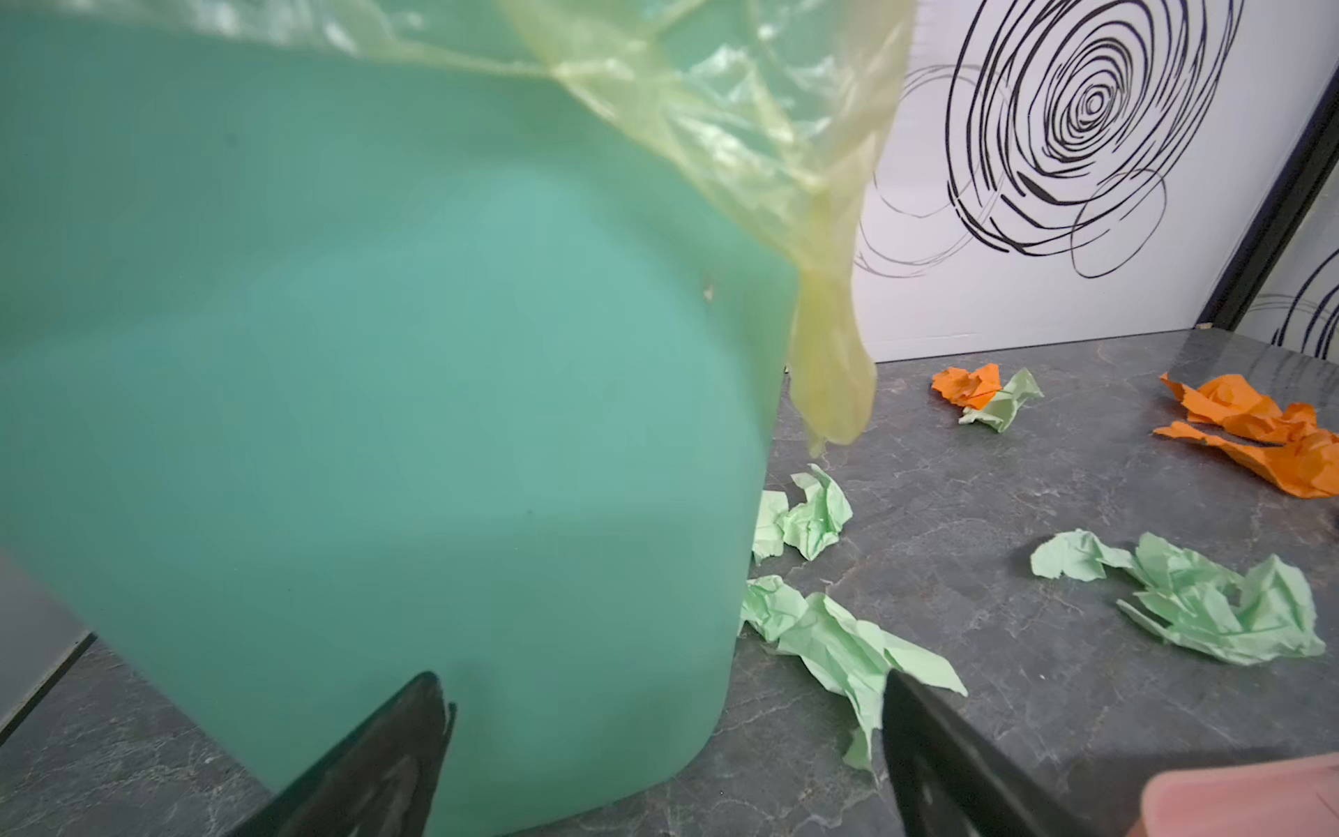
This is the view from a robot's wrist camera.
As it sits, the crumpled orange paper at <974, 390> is 3 centimeters tall.
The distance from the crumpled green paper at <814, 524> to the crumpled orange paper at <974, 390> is 24 centimeters.
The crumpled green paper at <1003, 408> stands 4 centimeters high.
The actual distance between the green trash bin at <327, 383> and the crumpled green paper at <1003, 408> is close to 49 centimeters.
